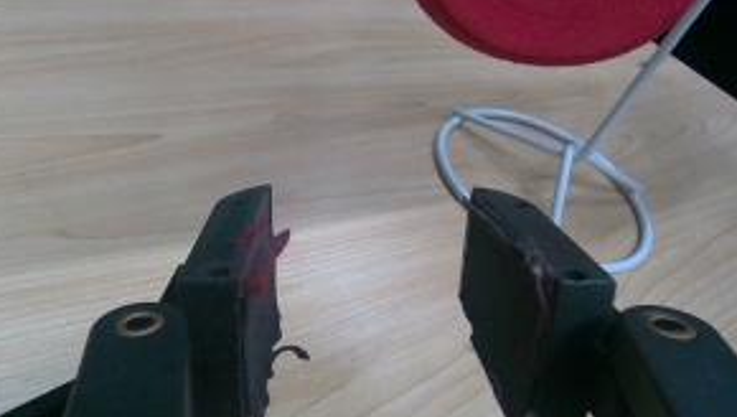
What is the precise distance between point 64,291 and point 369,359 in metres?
0.114

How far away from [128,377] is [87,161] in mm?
202

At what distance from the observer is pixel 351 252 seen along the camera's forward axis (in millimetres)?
248

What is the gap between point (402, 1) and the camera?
48.3 centimetres

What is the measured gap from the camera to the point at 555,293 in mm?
76

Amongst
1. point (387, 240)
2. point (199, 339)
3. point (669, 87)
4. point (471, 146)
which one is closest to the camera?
point (199, 339)

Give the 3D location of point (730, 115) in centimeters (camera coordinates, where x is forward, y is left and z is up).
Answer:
(54.1, -33.4, 8.6)

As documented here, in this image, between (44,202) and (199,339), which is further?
(44,202)

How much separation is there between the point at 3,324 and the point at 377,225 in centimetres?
16.0

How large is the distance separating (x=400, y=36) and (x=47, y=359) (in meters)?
0.343

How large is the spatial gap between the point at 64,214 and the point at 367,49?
25.0cm

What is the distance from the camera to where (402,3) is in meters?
0.480

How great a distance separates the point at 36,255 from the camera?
7.54 inches

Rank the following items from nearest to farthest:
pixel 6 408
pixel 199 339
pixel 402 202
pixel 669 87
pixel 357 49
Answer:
1. pixel 199 339
2. pixel 6 408
3. pixel 402 202
4. pixel 357 49
5. pixel 669 87

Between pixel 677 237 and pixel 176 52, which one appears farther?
pixel 677 237

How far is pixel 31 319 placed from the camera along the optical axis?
0.175m

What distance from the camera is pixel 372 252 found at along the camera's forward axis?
25.2 cm

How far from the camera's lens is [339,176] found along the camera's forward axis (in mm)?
283

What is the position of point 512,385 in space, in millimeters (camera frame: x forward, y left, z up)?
(86, -22, -27)

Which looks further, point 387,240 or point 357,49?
point 357,49

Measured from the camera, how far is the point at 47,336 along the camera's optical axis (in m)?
0.173

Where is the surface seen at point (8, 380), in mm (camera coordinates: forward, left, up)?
(159, 111, -53)

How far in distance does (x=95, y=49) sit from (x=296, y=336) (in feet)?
0.657
